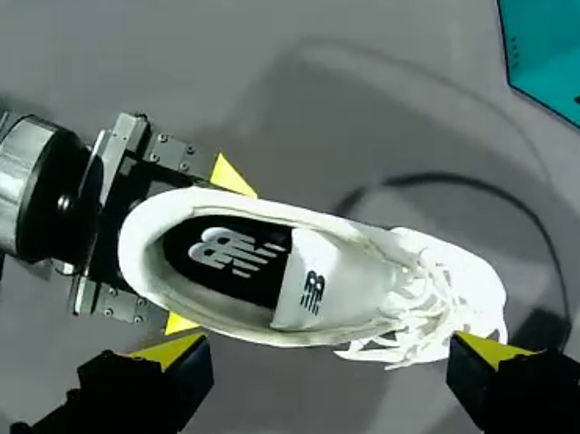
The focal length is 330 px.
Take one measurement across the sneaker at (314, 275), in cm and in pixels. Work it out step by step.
Physical size: about 6.9 cm
Endpoints: (300, 345), (327, 215)
Size in the image = sqrt((327 - 300)^2 + (345 - 215)^2) = 133 px
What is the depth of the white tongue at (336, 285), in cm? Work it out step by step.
Physical size: about 4.6 cm
Endpoints: (327, 328), (346, 244)
Size in the image = sqrt((346 - 327)^2 + (328 - 244)^2) = 86 px
Depth = focal length * physical size / size in the image = 330 * 4.6 / 86 = 17.7 cm
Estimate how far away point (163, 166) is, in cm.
19.1
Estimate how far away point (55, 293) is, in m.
0.20
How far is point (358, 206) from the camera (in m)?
0.28
